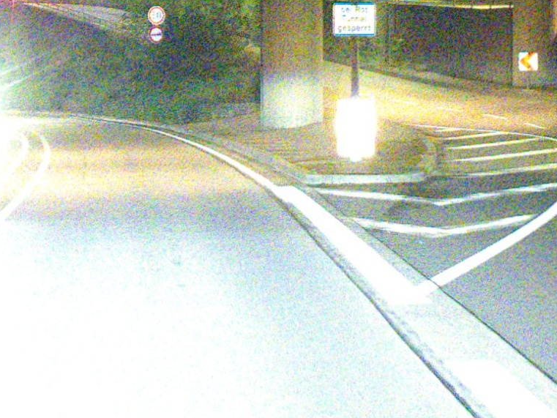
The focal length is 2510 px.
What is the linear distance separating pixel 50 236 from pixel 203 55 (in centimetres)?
5171

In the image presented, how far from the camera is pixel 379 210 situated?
82.1 ft

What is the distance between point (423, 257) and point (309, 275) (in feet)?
4.82

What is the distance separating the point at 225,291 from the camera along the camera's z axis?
16.7 metres

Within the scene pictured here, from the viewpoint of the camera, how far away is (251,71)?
230 feet

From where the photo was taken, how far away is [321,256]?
19.2m

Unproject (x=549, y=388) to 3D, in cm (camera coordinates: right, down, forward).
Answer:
(126, 83, 1177)

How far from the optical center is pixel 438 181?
1213 inches

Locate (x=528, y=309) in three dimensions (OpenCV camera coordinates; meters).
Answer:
(1.52, 0.60, 15.39)

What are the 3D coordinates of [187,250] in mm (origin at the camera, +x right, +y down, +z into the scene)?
(-731, 332, 20225)

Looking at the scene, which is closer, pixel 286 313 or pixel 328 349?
pixel 328 349

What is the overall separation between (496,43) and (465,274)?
198 feet

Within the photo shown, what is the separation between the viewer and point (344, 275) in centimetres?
1775

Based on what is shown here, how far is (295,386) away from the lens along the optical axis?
11.9m

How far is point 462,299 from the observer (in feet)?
52.1

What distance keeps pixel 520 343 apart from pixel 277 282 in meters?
4.01

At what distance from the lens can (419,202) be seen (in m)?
26.8

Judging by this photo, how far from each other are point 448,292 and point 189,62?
58.7 meters

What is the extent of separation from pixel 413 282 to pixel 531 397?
574 centimetres
